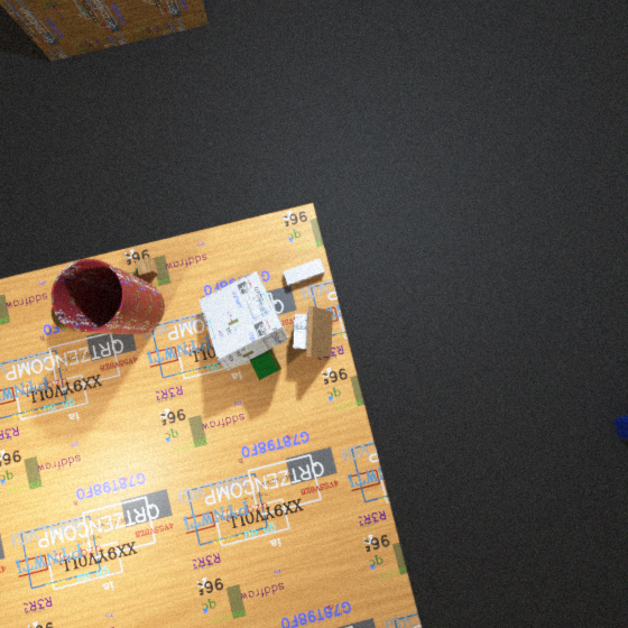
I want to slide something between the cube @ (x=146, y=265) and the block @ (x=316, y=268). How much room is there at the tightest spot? 27 cm
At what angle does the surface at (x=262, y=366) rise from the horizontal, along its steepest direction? 0°
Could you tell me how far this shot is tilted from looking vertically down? 5°
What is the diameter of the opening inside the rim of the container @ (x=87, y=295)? 11 cm
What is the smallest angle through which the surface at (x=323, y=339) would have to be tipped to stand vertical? 24°
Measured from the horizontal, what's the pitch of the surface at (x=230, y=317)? 36°
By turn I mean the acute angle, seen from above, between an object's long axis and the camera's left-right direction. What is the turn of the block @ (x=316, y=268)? 20°
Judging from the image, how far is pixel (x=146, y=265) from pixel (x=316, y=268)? 35 cm
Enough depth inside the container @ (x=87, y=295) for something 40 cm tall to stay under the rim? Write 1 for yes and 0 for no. 0
